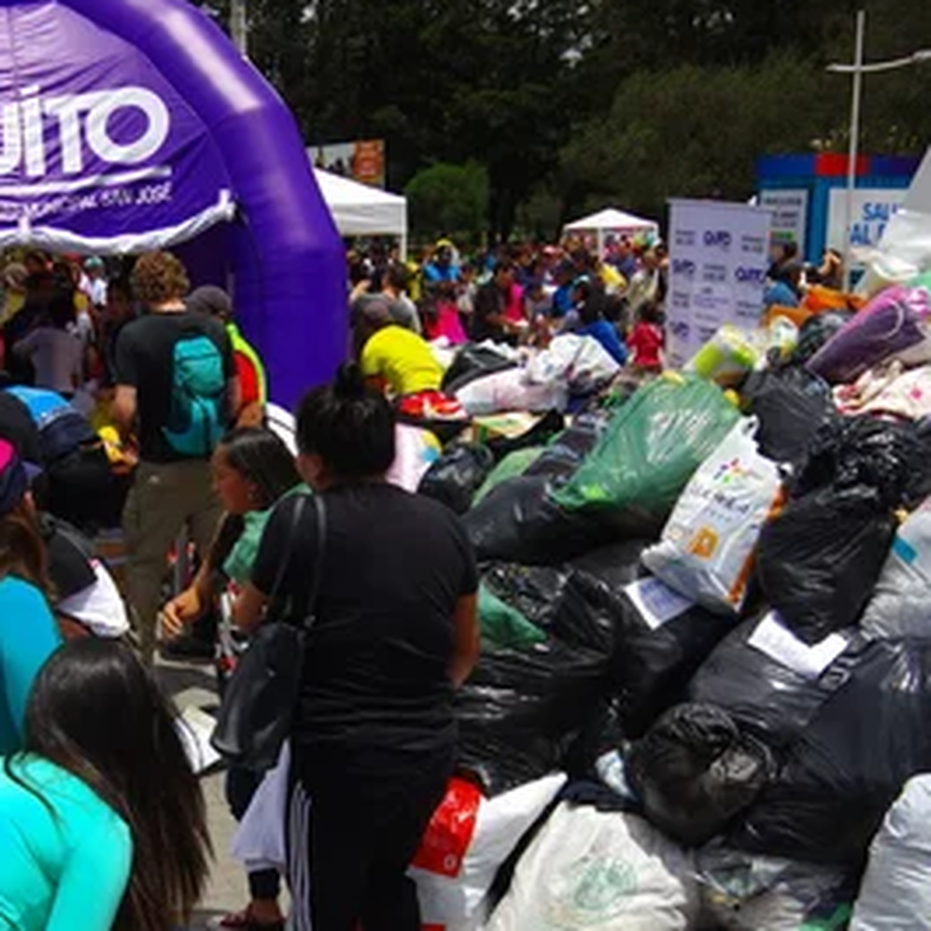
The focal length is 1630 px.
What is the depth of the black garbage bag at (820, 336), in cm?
674.4
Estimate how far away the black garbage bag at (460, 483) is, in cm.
653.1
